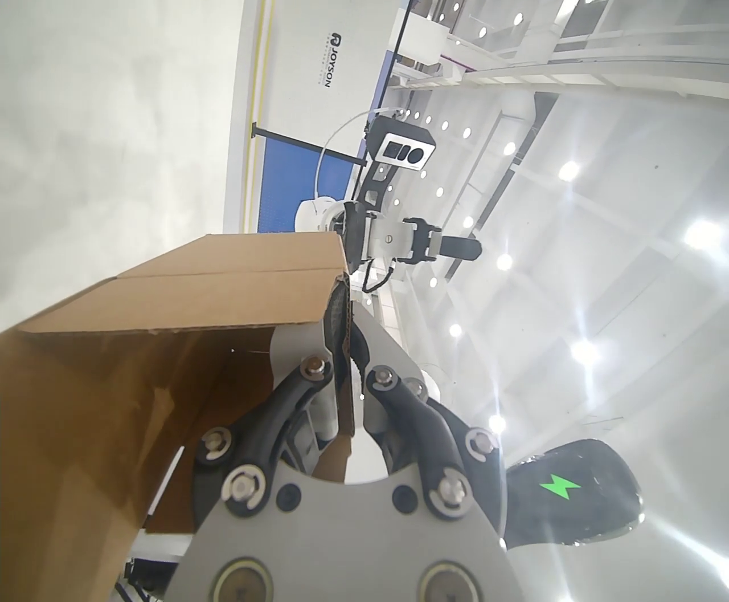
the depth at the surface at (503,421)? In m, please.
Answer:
4.55 meters
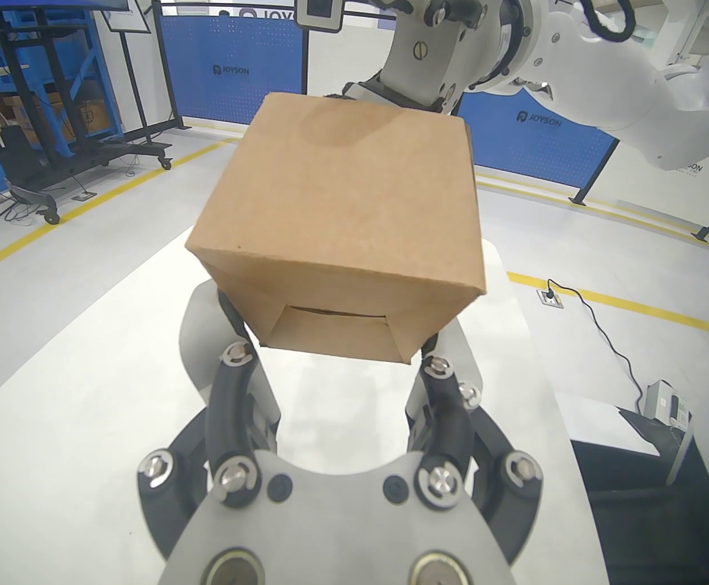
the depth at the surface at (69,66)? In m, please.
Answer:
1.65 meters
